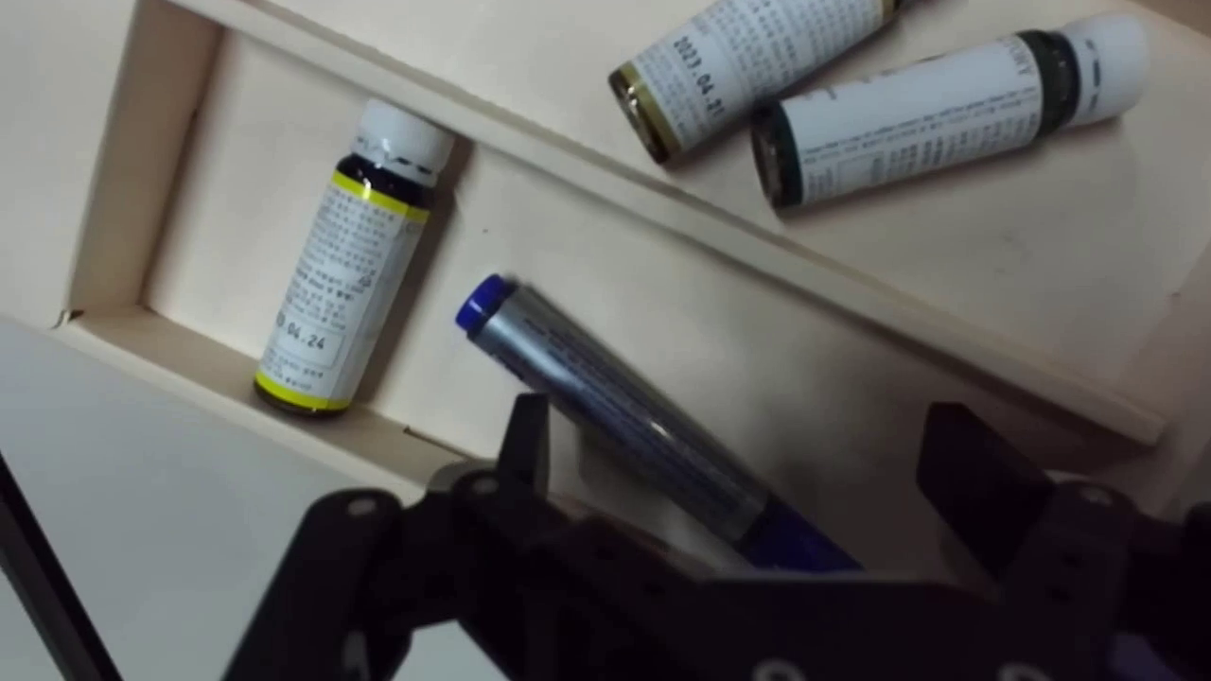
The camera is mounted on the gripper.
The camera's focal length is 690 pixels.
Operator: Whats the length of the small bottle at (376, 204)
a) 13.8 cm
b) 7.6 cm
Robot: b
